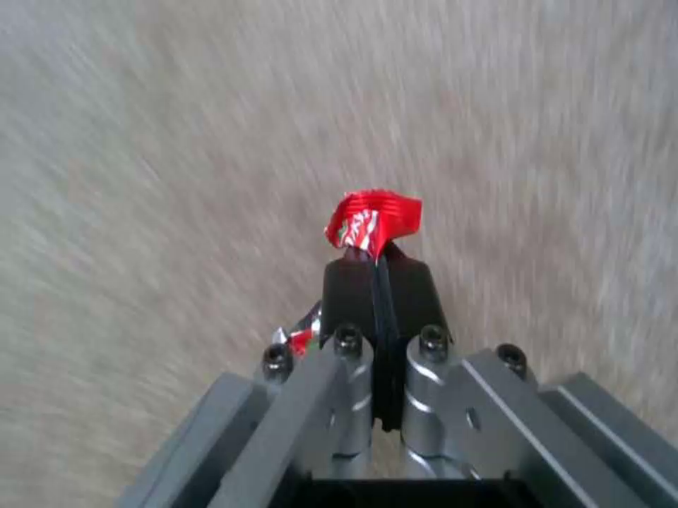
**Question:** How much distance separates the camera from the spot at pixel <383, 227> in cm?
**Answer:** 13.4 cm

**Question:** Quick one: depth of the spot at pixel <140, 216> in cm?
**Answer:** 16.1 cm

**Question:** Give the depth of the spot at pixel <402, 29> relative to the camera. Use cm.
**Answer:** 18.7 cm

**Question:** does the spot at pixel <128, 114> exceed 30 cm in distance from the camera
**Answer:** no

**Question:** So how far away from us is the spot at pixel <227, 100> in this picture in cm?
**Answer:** 17.5 cm

